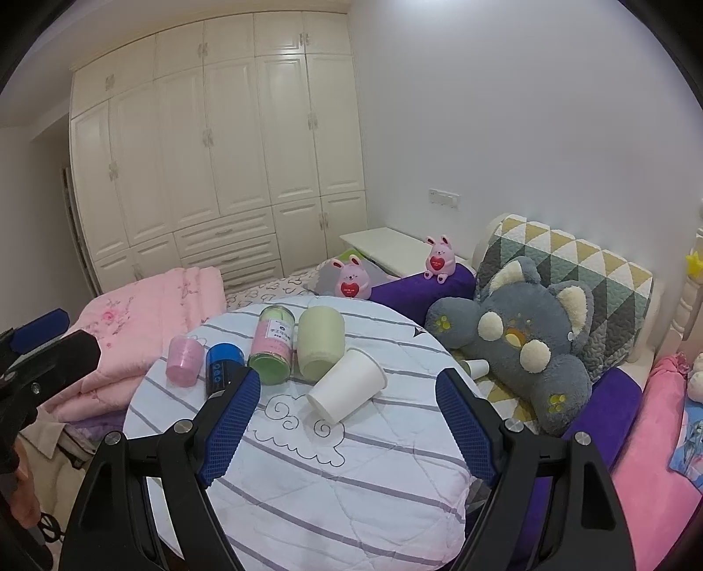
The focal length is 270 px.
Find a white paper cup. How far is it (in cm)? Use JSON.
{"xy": [355, 377], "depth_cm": 32.1}
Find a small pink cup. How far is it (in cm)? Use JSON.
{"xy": [186, 353], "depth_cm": 38.9}
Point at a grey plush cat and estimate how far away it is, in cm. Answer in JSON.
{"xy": [530, 330], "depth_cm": 63.2}
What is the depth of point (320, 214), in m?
2.079
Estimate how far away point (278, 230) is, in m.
1.997
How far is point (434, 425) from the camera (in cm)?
29.9
